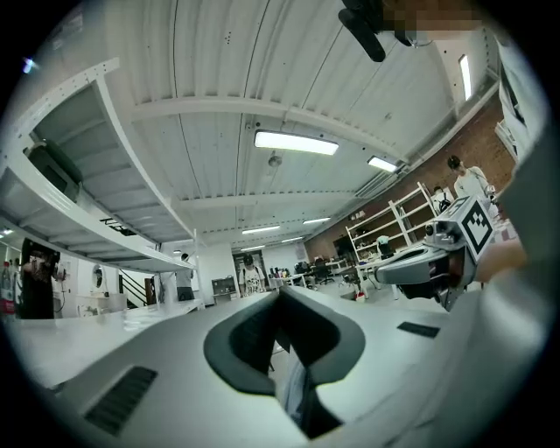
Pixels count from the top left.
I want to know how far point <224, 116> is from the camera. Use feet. The depth is 4.1 ft.
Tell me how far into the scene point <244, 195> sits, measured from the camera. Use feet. I'd estimate 9.3 ft.
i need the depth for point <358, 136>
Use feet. Point <358, 136> sits about 5.6 ft away.
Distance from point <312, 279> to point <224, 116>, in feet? 17.5 ft
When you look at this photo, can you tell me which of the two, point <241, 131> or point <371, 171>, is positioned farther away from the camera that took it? That's point <371, 171>.
